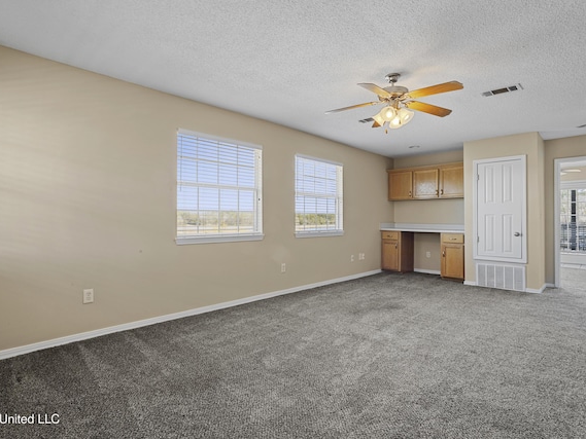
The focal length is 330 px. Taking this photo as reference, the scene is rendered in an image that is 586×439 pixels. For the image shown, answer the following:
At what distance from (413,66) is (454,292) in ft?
11.7

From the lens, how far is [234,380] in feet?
7.63

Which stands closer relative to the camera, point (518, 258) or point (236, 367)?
point (236, 367)

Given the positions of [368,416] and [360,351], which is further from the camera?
[360,351]

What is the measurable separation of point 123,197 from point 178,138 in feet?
3.14

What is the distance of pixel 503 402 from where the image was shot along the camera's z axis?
204cm

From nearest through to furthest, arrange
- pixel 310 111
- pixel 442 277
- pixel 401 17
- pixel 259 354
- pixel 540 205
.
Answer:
pixel 401 17
pixel 259 354
pixel 310 111
pixel 540 205
pixel 442 277

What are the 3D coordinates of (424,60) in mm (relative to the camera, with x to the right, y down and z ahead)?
(1140, -1379, 2826)

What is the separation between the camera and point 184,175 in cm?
390

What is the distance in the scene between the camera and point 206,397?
2.11 m

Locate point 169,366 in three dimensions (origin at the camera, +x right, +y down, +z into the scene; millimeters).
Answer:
(-950, 1134, 2552)

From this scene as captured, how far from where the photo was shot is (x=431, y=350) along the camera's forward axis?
2858mm

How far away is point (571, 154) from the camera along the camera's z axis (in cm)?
532

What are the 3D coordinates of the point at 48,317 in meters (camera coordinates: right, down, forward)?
(-2.14, 0.86, 2.93)

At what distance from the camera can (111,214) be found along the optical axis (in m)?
3.31

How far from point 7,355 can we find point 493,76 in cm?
496

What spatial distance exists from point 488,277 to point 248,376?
15.5ft

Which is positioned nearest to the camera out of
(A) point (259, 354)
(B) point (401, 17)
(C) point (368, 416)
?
(C) point (368, 416)

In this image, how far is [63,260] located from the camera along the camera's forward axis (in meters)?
3.01

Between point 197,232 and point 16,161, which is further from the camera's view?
point 197,232

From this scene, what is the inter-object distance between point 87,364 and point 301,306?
2371mm

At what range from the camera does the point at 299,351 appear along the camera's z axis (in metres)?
2.84

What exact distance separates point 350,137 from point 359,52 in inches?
114
